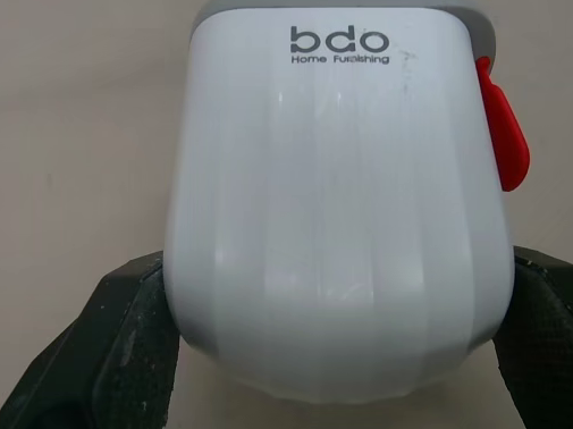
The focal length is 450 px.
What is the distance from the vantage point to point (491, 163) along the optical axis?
79 millimetres

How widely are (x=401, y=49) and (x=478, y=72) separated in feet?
0.088

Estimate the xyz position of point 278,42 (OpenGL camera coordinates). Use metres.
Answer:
(-0.002, 0.034, -0.089)

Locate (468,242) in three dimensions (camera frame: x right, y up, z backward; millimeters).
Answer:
(29, -4, -69)

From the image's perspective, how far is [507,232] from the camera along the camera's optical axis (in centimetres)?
7.3

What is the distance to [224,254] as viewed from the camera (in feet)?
0.228

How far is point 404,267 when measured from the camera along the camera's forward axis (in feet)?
0.221

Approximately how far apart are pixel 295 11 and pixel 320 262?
0.182 feet

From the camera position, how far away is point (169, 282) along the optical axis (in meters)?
0.072

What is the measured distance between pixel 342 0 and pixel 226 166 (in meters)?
0.046

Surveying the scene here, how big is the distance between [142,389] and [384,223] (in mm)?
46

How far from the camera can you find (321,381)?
6.8 centimetres

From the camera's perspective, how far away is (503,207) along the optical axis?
7.6cm

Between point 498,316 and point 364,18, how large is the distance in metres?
0.063

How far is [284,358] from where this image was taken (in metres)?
0.067

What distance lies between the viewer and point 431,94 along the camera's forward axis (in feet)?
0.273

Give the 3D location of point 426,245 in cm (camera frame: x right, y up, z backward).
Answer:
(2.2, -0.5, -6.9)
